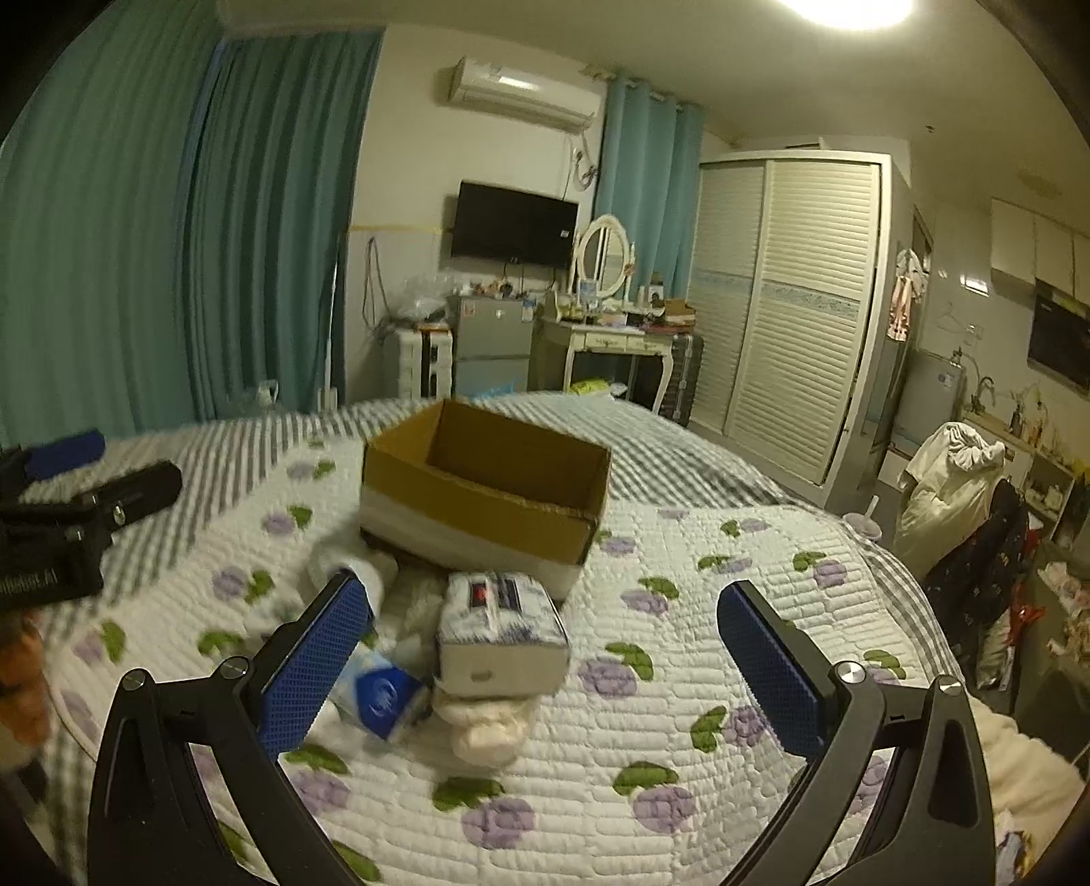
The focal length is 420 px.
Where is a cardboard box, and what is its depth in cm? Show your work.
Position in the image: (467, 487)
Endpoints: (364, 457), (598, 528)
Apparent size = √((598 − 364)² + (528 − 457)²) = 245 px
Real size ≈ 20.7 cm
Depth = focal length × real size ÷ apparent size = 420 × 20.7 ÷ 245 = 35.5 cm
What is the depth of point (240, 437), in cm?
51.6
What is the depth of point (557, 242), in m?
2.206
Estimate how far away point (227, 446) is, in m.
0.490
